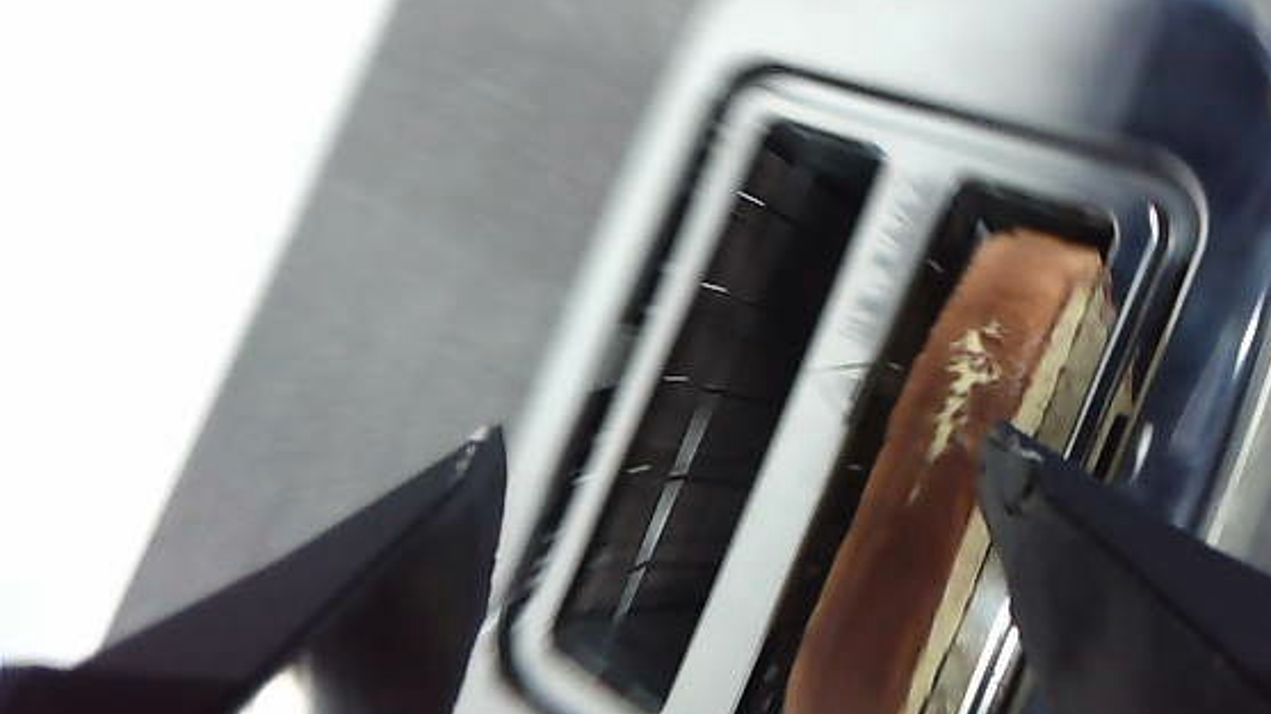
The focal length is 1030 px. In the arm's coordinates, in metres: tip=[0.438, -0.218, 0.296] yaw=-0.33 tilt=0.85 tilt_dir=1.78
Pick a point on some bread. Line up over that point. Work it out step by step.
Bread: pixel (948, 482)
Going straight down, the gripper lands at: (897, 497)
Error right in the picture ≈ 0.009 m
Error up in the picture ≈ 0.002 m
Picture right, in the arm's axes = (cos(yaw), sin(yaw)) = (cos(-0.33), sin(-0.33)) = (0.946, -0.324)
Picture up, in the arm's axes = (-sin(yaw), cos(yaw)) = (0.324, 0.946)
Move = error right * picture right + error up * picture up = 0.009 * (0.946, -0.324) + 0.002 * (0.324, 0.946) = (0.009, -0.001) m
Target = tip + move = (0.438, -0.218) + (0.009, -0.001) = (0.447, -0.219) m
Length of the move = sqrt(0.009^2 + (-0.001)^2) = 0.009 m
Lined up to begin with (within 0.02 m)? 0.009 < 0.02, so yes
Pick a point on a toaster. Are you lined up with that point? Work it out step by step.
Toaster: pixel (959, 3)
Going straight down, the gripper lands at: (897, 497)
Error right in the picture ≈ 0.004 m
Error up in the picture ≈ 0.117 m
Picture right, in the arm's axes = (cos(yaw), sin(yaw)) = (cos(-0.33), sin(-0.33)) = (0.946, -0.324)
Picture up, in the arm's axes = (-sin(yaw), cos(yaw)) = (0.324, 0.946)
Move = error right * picture right + error up * picture up = 0.004 * (0.946, -0.324) + 0.117 * (0.324, 0.946) = (0.042, 0.109) m
Target = tip + move = (0.438, -0.218) + (0.042, 0.109) = (0.480, -0.109) m
Length of the move = sqrt(0.042^2 + 0.109^2) = 0.117 m
Lined up (within 0.02 m)? 0.117 >= 0.02, so no
